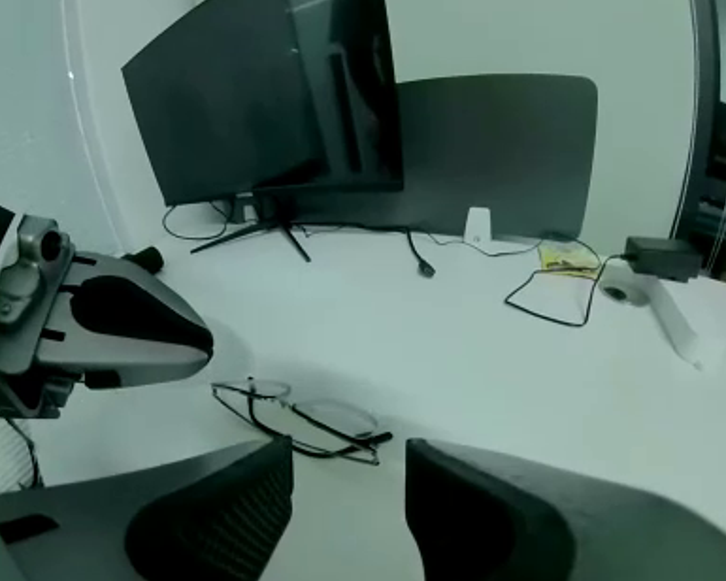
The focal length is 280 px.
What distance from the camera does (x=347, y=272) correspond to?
423mm

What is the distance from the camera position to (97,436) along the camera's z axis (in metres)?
0.191

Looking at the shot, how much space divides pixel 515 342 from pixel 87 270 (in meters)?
0.355

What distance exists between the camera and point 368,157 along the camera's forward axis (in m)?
0.399

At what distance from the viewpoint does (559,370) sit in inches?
8.65

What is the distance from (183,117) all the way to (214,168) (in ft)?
0.427

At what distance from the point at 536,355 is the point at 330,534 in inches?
8.75

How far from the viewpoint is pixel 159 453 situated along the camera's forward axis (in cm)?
18.3

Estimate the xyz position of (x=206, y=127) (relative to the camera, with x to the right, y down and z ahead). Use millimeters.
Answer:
(-302, -323, 471)

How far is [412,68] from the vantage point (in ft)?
1.775

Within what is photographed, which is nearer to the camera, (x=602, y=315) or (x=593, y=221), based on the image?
(x=602, y=315)

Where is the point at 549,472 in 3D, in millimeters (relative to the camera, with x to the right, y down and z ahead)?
(54, 52, 66)

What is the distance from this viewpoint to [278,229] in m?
0.647

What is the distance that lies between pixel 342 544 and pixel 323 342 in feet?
0.616

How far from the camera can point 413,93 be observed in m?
0.394

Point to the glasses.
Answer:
(298, 421)

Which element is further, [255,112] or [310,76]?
[255,112]

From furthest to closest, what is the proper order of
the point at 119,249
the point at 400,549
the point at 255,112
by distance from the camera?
1. the point at 119,249
2. the point at 255,112
3. the point at 400,549
